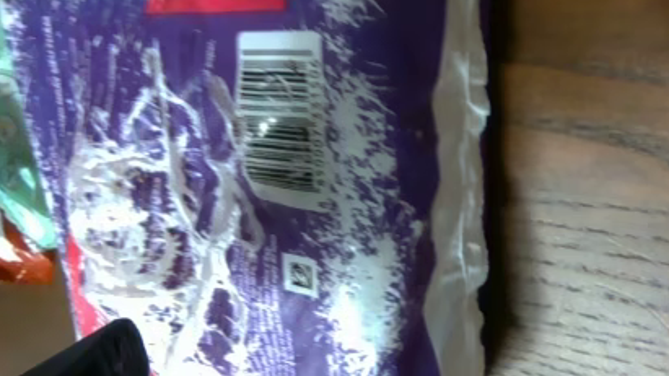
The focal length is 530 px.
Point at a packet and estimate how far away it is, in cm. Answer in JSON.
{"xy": [249, 61], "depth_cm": 9.4}
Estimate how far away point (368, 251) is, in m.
0.10
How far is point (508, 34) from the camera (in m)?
0.12
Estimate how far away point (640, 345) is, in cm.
12.8
